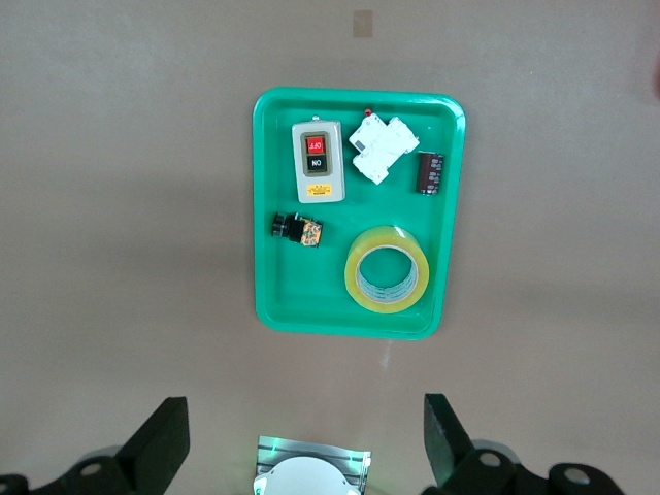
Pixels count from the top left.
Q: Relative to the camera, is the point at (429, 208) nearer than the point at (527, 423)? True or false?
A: true
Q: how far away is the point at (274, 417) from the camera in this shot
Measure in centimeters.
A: Roughly 66.6 cm.
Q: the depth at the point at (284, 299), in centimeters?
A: It's roughly 60.0 cm from the lens.
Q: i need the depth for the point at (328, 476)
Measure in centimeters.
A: Maybe 66.4 cm.
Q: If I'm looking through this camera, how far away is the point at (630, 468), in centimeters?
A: Roughly 64.9 cm from the viewpoint.
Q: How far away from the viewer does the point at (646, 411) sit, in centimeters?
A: The camera is 61.6 cm from the point at (646, 411).
